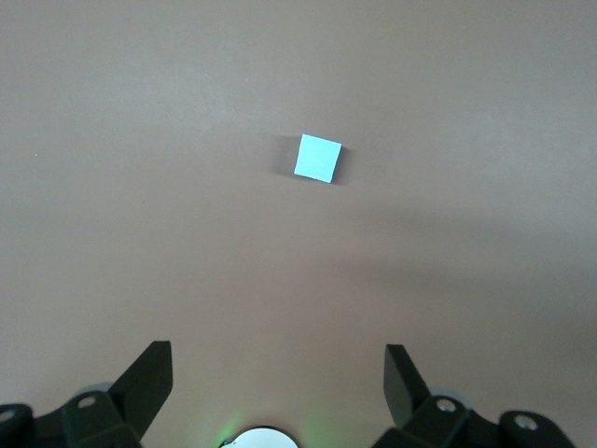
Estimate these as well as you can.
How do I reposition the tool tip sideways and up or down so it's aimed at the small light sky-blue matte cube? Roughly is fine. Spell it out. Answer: Right by three centimetres, then up by fourteen centimetres
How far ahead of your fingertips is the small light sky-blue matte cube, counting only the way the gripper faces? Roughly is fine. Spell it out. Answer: Thirty-eight centimetres
